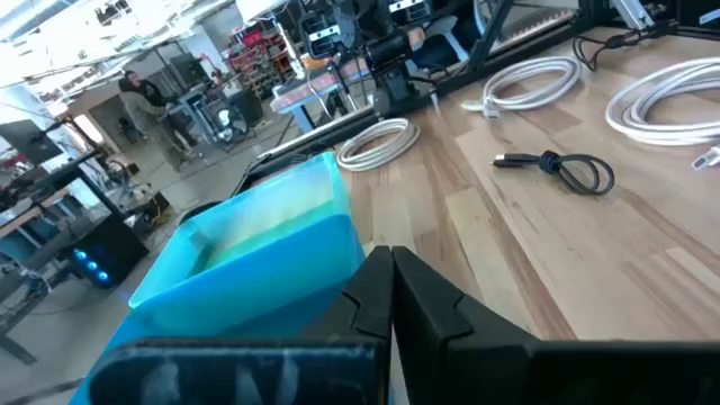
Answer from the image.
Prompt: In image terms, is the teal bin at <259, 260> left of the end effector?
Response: yes

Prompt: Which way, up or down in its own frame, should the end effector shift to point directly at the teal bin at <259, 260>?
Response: For pointing at the teal bin at <259, 260>, the required vertical shift in the tool frame is down.

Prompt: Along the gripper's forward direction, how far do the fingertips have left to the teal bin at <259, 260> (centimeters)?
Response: The gripper's remaining advance to be level with the teal bin at <259, 260> is 22.5 cm.

